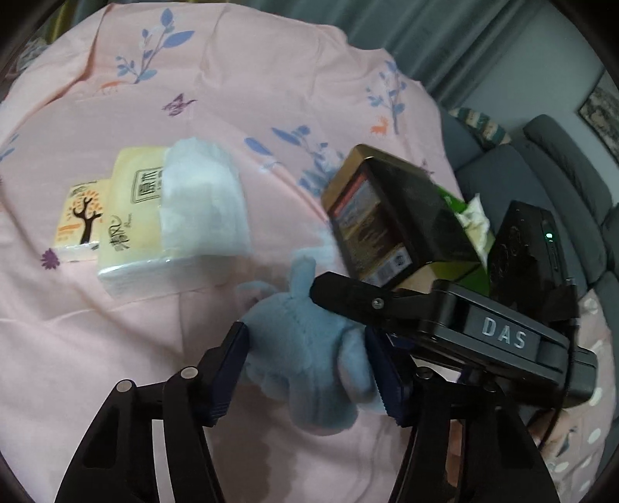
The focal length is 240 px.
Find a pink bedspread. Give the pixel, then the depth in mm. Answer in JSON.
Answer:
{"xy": [116, 348], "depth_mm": 111}

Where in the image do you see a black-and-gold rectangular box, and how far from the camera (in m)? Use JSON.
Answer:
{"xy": [395, 224], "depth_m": 0.178}

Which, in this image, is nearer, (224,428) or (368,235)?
(224,428)

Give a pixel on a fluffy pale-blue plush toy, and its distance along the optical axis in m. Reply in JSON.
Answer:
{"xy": [306, 348], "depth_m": 0.103}

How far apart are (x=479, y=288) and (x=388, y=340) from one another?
23.5cm

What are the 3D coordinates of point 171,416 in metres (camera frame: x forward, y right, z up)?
(0.051, -0.040, -0.045)

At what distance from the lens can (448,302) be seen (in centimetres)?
6.3

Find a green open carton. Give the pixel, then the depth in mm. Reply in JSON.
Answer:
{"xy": [460, 271], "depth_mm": 201}

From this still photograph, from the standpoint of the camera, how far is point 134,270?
4.30 inches

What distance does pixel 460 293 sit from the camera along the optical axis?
6.4cm

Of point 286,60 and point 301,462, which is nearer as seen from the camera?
point 301,462

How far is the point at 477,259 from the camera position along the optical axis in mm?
198

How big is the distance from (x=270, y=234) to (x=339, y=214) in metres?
0.077

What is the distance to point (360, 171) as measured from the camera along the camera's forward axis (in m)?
0.213

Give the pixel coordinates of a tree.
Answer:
(79, 221)

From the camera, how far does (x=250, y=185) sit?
0.242 m

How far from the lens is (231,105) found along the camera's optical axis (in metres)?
0.324

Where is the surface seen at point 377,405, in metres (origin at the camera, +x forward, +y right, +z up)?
(0.095, 0.033, -0.066)

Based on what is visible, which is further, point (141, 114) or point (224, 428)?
point (141, 114)

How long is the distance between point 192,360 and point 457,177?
953mm

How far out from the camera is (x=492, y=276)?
0.450ft

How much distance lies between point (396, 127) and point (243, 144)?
420 millimetres
